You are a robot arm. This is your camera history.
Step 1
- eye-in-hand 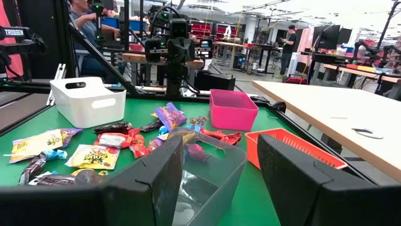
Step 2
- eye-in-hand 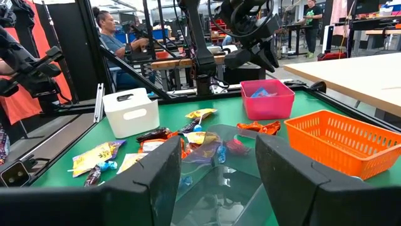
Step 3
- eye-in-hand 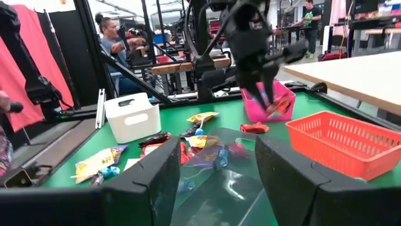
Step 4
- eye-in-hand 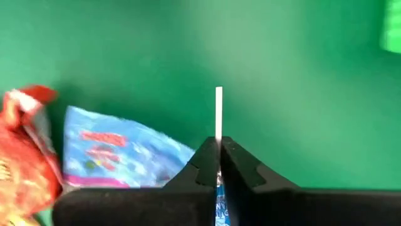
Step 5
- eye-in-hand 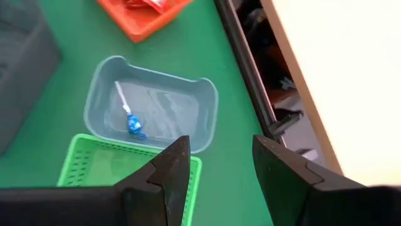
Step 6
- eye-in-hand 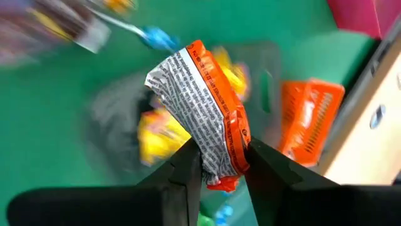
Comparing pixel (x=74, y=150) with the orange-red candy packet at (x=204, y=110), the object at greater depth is pixel (x=74, y=150).
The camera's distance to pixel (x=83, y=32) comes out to 17 centimeters.
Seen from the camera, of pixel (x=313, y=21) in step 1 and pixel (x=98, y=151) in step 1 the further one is pixel (x=313, y=21) in step 1.
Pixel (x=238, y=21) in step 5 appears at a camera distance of 37 centimeters.
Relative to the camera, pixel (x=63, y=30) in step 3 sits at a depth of 262 centimeters.
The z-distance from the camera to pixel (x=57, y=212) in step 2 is 3 centimeters.
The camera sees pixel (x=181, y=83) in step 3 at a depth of 170 centimeters.
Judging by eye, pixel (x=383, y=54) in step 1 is 186 centimeters from the camera.
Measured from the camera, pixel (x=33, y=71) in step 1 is 290 centimeters away.
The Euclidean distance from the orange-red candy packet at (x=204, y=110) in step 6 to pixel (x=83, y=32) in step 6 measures 14 centimeters.
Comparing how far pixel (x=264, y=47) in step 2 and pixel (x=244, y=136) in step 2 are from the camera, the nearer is pixel (x=244, y=136) in step 2.
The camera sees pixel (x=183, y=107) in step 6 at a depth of 9 centimeters.
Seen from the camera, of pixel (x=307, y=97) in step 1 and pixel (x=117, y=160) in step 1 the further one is pixel (x=307, y=97) in step 1.
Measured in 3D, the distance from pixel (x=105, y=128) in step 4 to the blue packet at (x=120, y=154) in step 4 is 2 centimeters.
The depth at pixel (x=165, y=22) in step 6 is 22 centimeters.
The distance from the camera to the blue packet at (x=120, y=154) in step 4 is 12 centimeters.
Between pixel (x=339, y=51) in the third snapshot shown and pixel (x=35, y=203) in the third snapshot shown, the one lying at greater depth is pixel (x=339, y=51) in the third snapshot shown.
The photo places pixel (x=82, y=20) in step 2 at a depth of 66 centimeters.
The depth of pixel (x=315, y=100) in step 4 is 13 centimeters.
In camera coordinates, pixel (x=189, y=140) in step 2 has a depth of 44 centimeters.
